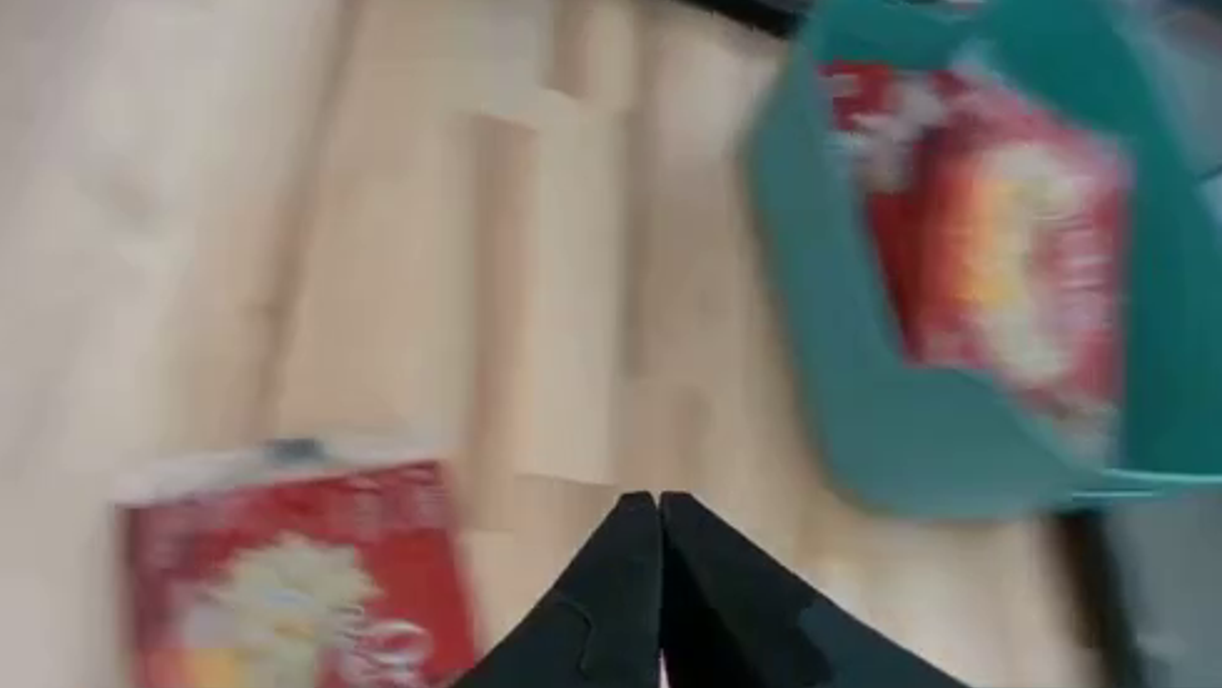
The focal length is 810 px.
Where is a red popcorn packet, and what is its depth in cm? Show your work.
Location: (298, 589)
Edge pixels: (128, 573), (460, 573)
Span in pixels = 460 - 128 = 332 px
True span ≈ 10.4 cm
Distance = focal length × true span / span in pixels = 810 × 10.4 / 332 = 25.4 cm
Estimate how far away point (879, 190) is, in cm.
36.1
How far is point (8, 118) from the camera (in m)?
0.29
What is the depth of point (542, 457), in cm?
31.8
